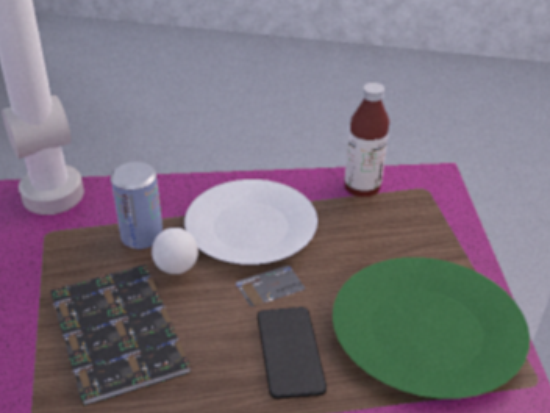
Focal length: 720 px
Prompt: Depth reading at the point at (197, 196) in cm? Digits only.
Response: 119.8

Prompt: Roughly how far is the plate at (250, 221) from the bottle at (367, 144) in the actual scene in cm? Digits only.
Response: 21.4

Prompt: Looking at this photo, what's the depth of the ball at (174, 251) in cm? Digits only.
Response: 100.7

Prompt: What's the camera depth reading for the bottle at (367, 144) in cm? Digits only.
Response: 113.5

